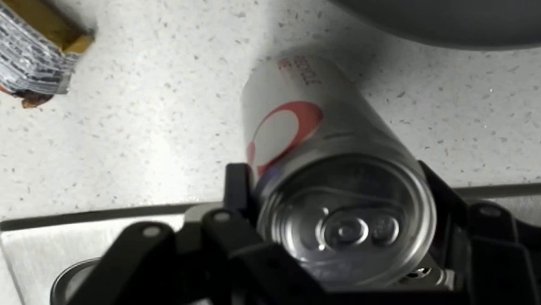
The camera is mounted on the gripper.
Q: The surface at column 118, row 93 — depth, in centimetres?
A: Looks like 23.1 centimetres.
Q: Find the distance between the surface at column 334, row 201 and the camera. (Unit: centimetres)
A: About 13.8 centimetres.
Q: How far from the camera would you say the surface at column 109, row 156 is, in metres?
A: The surface at column 109, row 156 sits about 0.249 metres away.
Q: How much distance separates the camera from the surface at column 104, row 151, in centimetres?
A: Roughly 24.7 centimetres from the viewpoint.
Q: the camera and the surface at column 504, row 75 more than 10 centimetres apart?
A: Yes
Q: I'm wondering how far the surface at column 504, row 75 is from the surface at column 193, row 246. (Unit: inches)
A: Around 7.4 inches.
